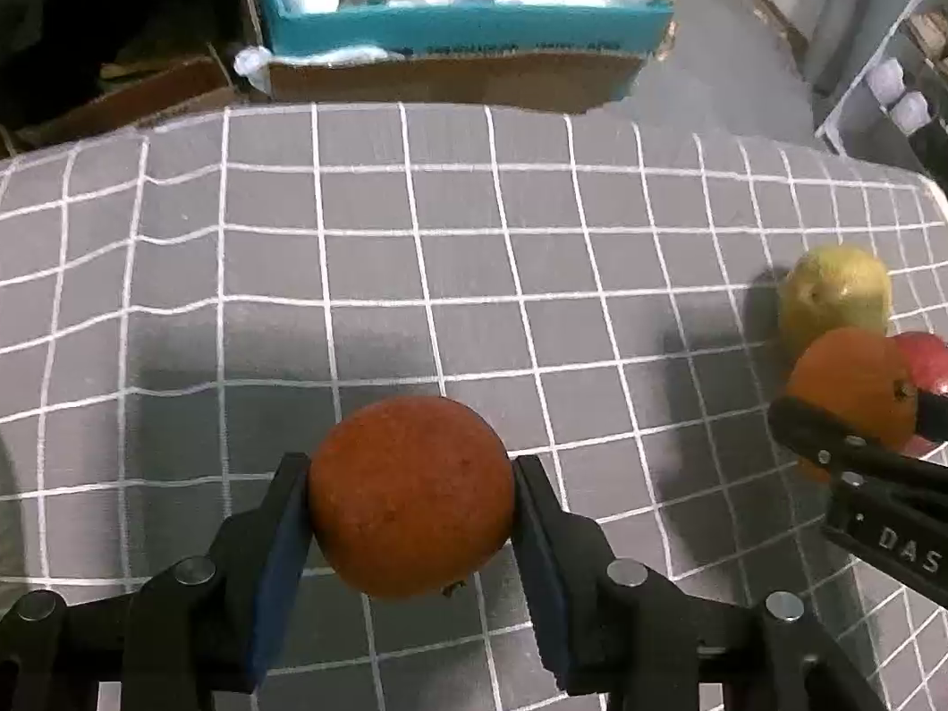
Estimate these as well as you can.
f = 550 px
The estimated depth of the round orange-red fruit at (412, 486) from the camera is 0.094 meters.
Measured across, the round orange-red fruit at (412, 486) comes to 0.039 meters.
